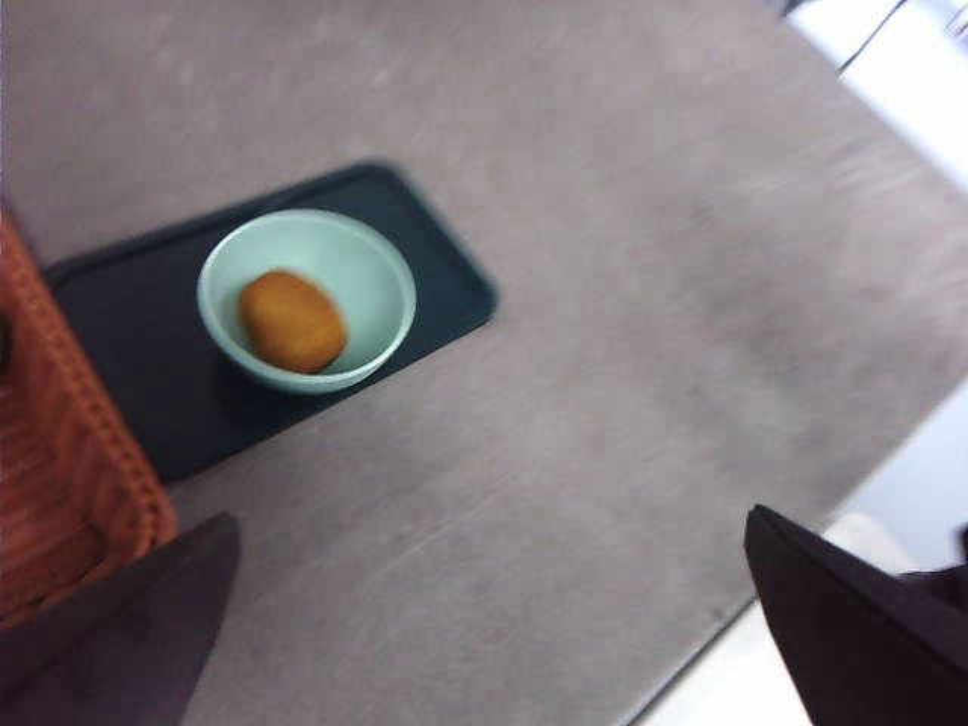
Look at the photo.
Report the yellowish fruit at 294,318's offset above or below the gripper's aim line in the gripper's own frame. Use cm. Down 4.7 cm
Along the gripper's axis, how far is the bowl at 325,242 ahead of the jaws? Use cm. 34.8 cm
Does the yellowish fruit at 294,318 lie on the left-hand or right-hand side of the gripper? Left
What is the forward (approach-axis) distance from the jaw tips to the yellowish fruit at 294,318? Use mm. 289 mm
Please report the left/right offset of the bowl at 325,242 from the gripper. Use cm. Left 11.3 cm
